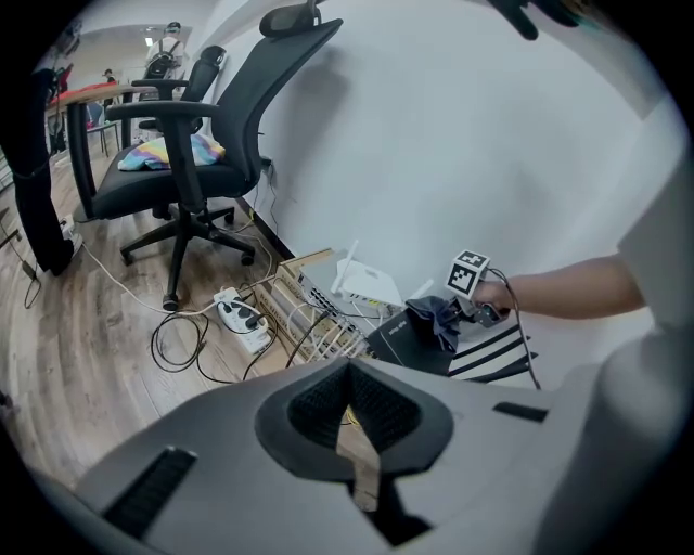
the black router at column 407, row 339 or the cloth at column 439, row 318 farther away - the cloth
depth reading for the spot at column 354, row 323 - 346 mm
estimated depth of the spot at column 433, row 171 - 357 mm
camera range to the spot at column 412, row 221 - 442 mm
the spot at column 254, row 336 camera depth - 436 mm
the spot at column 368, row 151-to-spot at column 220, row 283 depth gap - 199 mm
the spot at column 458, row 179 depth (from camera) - 329 mm
